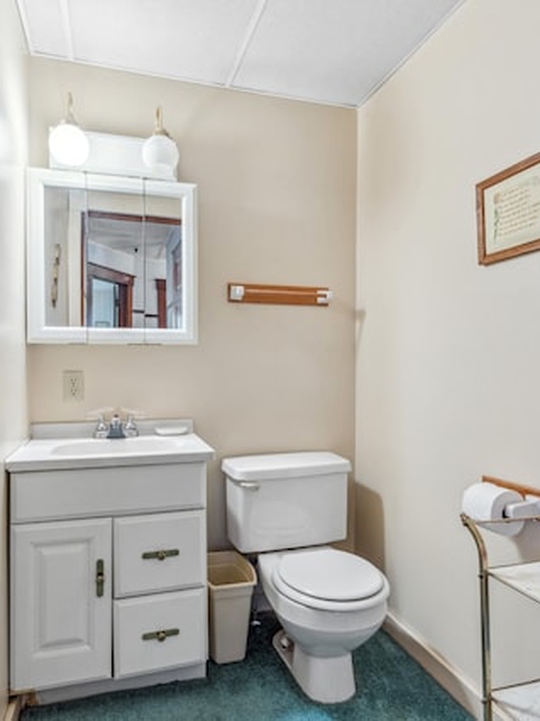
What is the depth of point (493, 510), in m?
1.438
